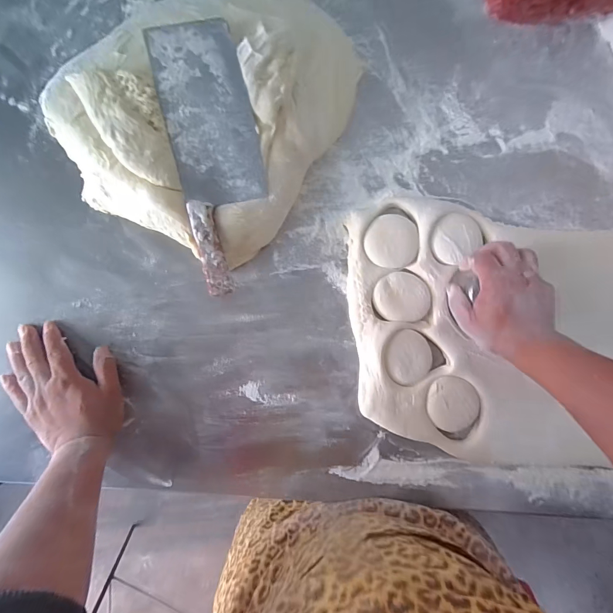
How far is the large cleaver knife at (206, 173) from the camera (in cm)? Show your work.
Opposite edges: (161, 25), (228, 292)
Physical span parallel to the image plane ~ 33.8 cm
Span in the image = sqrt((228 - 161)**2 + (292 - 25)**2) = 275 px
Focal length ~ 350 px
Depth = focal length * physical span / span in the image = 350 * 33.8 / 275 = 43.0 cm
